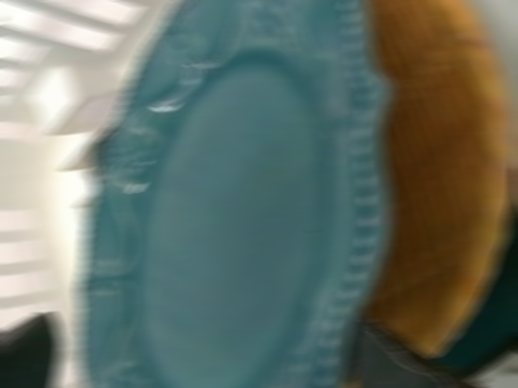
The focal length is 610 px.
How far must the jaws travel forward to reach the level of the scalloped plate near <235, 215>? 0.057m
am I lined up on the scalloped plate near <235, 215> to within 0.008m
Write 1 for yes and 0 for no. 0
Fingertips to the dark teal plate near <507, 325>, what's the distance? 0.129m
